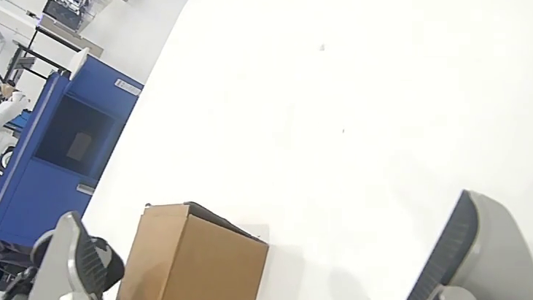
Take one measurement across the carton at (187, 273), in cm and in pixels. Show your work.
True size ≈ 10.5 cm
Edges: (128, 258), (258, 292)
Size in the image = √((258 − 128)² + (292 − 258)²) = 134 px
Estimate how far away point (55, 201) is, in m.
1.28
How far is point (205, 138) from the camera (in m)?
0.44
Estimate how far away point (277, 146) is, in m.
0.33
